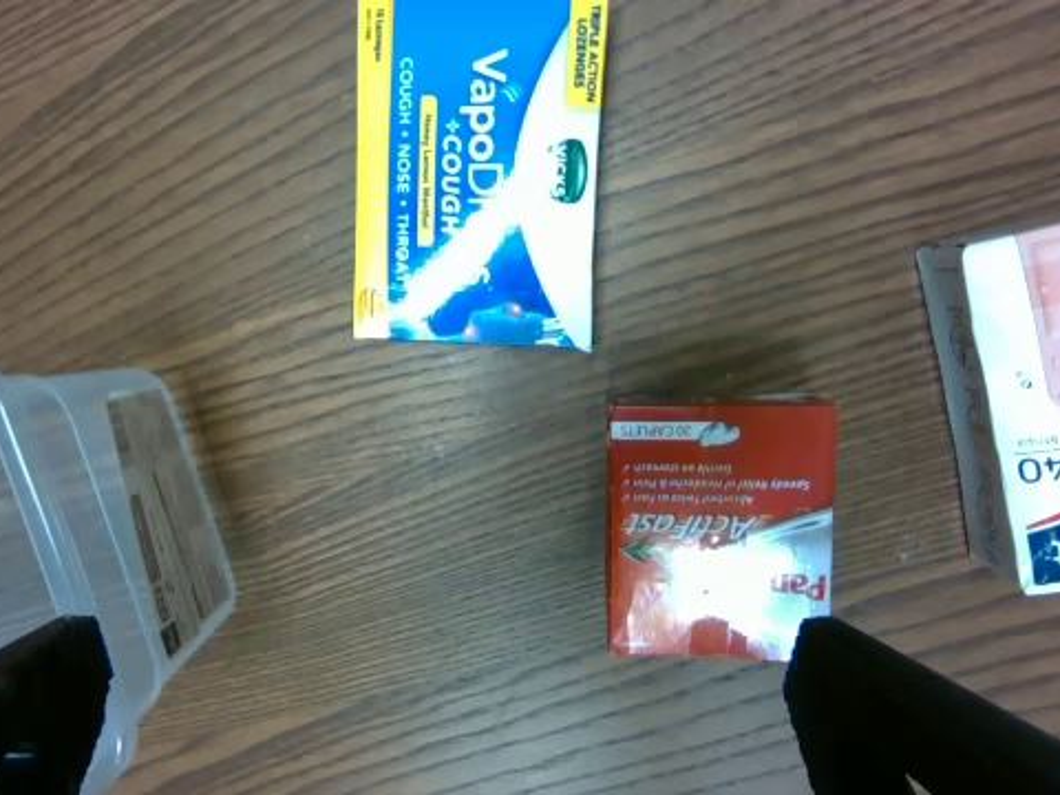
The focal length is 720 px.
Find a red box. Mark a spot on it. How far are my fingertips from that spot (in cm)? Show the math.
Where the fingertips would meet: pixel (435, 657), depth ≈ 9.5 cm
Red box: pixel (721, 464), depth ≈ 22.8 cm
Ahead = object depth − fingertip depth = 22.8 − 9.5 = 13.3 cm
Right of the fingertips ≈ 9.1 cm
Down from the fingertips ≈ -1.2 cm
Straight-line distance = √(ahead² + right² + down²) = √(13.3² + 9.1² + (-1.2)²) = 16.2 cm
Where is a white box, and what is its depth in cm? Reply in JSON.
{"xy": [1034, 294], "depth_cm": 20.2}
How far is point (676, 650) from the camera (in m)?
0.24
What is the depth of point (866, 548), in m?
0.25
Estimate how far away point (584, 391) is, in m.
0.26
